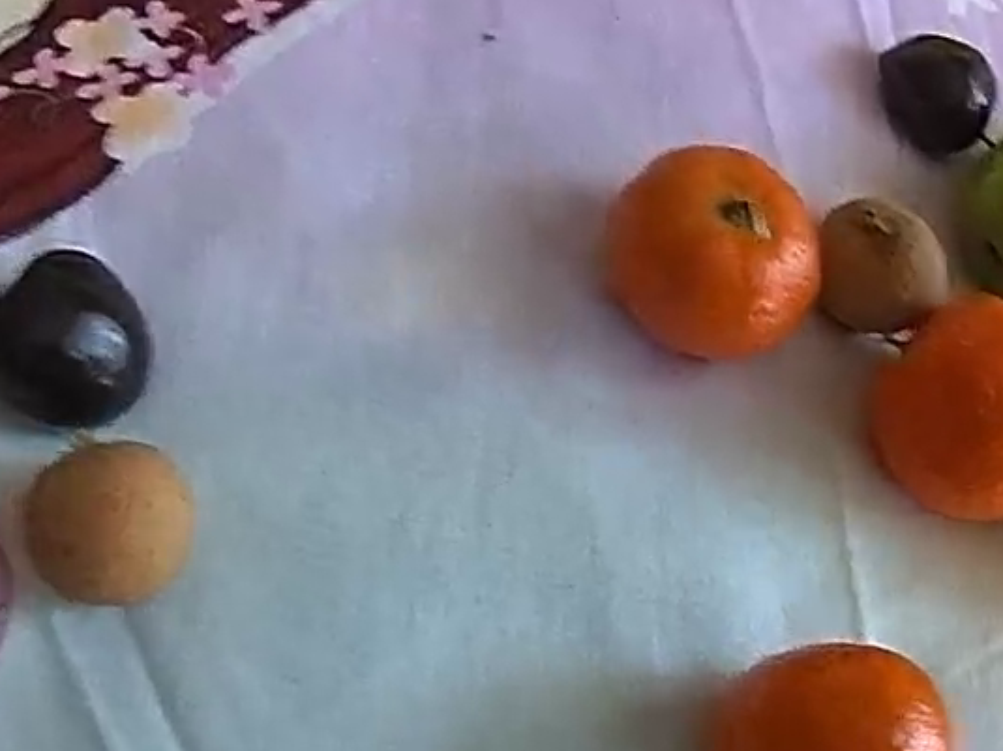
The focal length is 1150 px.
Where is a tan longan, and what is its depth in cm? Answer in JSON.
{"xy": [111, 521], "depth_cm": 15.2}
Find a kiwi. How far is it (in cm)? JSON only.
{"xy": [883, 265], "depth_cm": 18.5}
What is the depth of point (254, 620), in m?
0.164
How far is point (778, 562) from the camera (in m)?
0.179
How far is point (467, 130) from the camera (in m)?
0.196
